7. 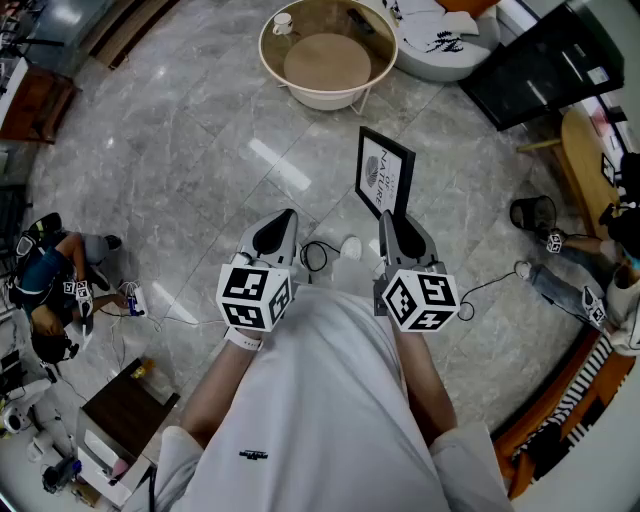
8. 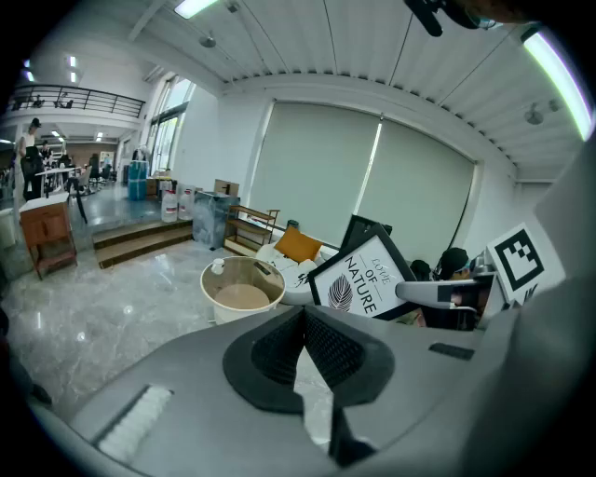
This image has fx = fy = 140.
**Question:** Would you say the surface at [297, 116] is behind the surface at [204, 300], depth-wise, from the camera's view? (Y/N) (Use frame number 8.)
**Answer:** Y

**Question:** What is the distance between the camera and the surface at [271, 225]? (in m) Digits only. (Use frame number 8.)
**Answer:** 2.40

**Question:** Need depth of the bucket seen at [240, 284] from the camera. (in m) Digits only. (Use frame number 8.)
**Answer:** 1.19

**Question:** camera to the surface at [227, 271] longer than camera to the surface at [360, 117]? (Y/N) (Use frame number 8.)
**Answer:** N

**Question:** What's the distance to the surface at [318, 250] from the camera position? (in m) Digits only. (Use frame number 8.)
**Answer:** 1.81

